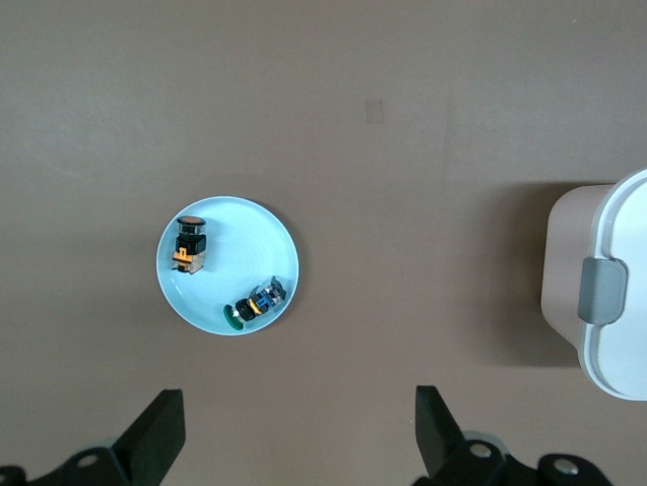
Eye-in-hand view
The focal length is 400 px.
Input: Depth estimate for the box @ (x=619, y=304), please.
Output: 36.6 cm
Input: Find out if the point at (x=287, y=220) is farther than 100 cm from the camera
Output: no
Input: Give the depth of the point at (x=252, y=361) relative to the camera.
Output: 54.7 cm
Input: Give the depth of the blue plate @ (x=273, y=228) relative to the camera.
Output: 51.2 cm
